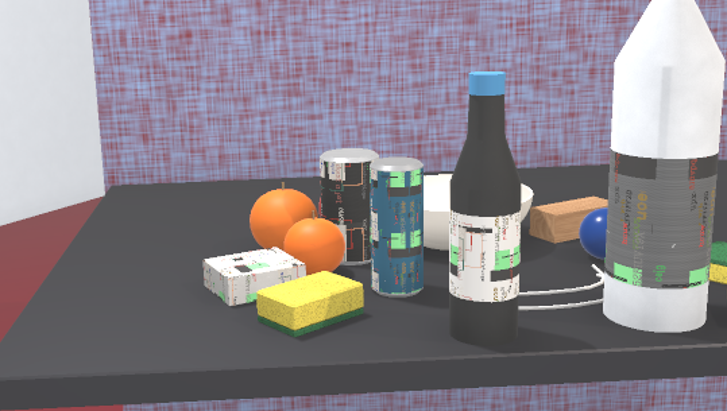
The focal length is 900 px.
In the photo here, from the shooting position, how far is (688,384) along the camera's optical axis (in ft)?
5.33

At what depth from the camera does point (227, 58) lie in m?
1.40

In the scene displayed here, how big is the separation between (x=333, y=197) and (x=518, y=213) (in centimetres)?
27.1

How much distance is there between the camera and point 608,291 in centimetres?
84.5

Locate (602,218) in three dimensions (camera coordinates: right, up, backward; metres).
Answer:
(0.255, -0.014, -0.996)

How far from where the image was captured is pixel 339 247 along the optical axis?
0.95 metres

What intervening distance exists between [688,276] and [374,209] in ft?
0.95

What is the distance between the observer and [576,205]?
1116 mm

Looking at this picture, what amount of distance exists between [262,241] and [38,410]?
1376mm

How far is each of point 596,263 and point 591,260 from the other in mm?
10

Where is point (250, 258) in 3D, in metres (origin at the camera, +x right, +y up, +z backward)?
(-0.119, -0.055, -0.940)

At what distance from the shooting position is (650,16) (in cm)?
78.2

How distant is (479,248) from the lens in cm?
76.8

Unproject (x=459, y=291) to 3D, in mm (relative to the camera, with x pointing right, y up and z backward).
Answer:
(82, -74, -788)

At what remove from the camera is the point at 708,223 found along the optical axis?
0.81 meters

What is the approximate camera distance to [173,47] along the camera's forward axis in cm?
138.4

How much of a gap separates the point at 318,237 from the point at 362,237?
0.236 ft
